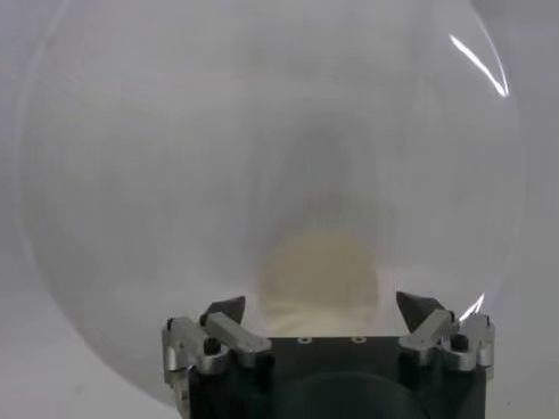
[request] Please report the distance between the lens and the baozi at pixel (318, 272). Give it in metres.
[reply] 0.250 metres
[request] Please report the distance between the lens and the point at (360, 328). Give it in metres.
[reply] 0.256 metres
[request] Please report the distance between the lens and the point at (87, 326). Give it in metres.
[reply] 0.223 metres
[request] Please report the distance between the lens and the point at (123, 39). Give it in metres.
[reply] 0.213 metres
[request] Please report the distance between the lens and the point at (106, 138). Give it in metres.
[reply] 0.220 metres
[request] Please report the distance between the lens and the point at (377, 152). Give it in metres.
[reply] 0.252 metres
